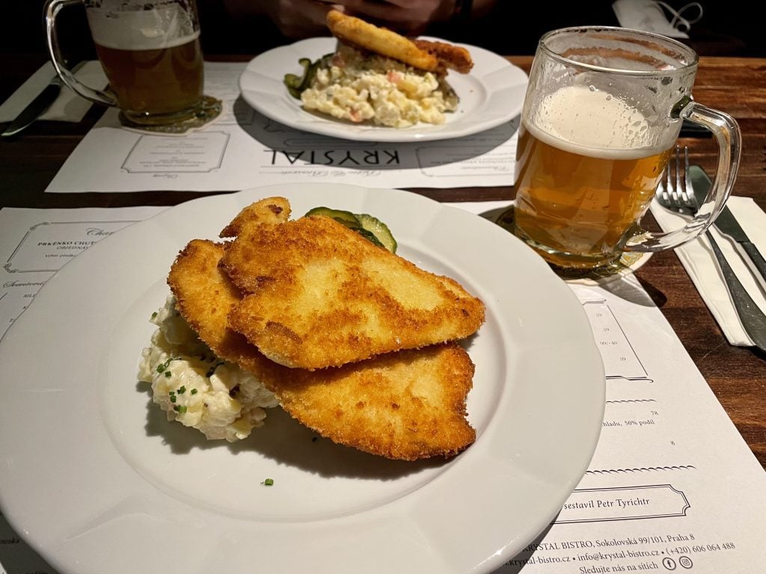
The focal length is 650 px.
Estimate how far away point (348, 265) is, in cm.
36.2
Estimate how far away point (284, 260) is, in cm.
35.0
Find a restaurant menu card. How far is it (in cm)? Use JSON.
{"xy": [275, 154], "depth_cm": 54.7}
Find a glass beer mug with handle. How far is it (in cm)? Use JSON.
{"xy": [608, 144], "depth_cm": 39.2}
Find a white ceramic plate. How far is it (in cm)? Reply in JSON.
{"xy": [473, 93], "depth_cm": 62.4}
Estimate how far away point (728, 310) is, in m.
0.408
